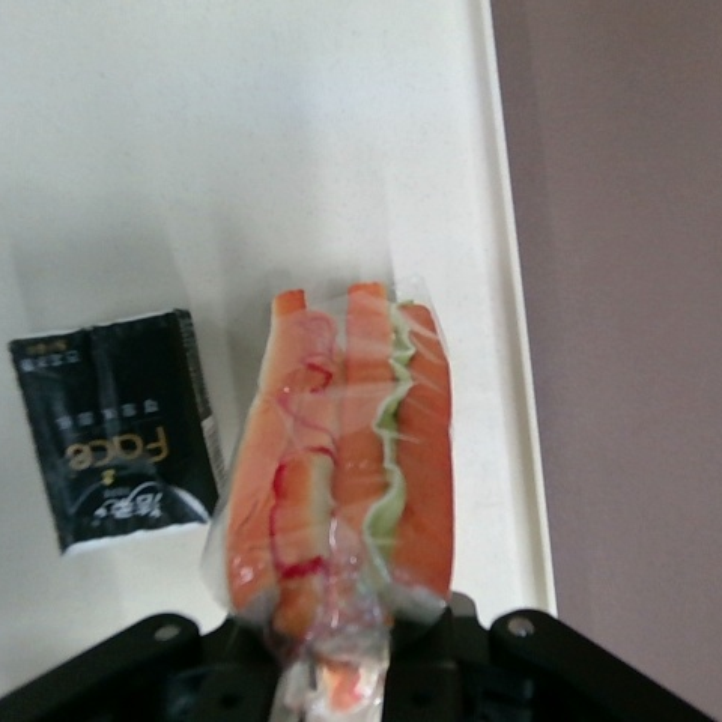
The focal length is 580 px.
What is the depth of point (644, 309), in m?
0.236
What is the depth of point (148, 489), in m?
0.189
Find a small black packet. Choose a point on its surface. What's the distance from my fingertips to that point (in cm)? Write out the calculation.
Where the fingertips would meet: at (365, 561), depth ~ 15.5 cm
Small black packet: at (116, 397), depth ~ 18.6 cm
Forward = object depth - fingertip depth = 18.6 - 15.5 = 3.1 cm
Right of the fingertips ~ -8.2 cm
Down from the fingertips ~ -4.2 cm
Total distance = sqrt(forward**2 + right**2 + down**2) = sqrt(3.1**2 + (-8.2)**2 + (-4.2)**2) = 9.7 cm
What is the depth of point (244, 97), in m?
0.210
